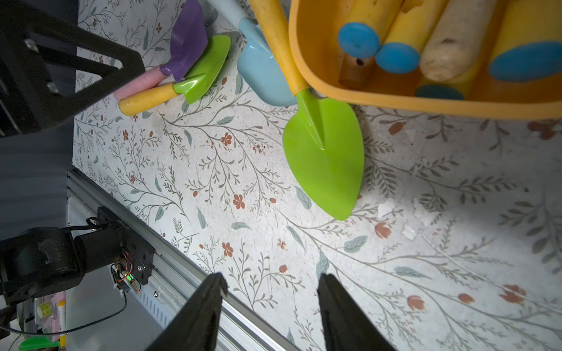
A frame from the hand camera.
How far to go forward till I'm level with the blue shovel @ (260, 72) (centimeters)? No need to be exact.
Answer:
17 centimeters
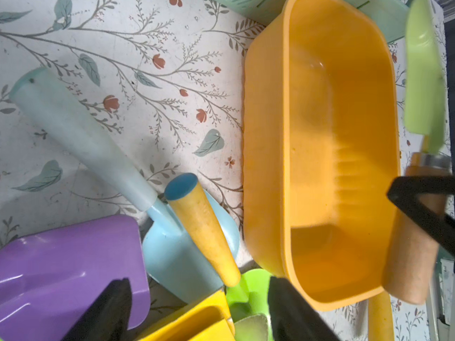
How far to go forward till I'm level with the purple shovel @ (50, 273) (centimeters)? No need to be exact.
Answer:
3 centimeters
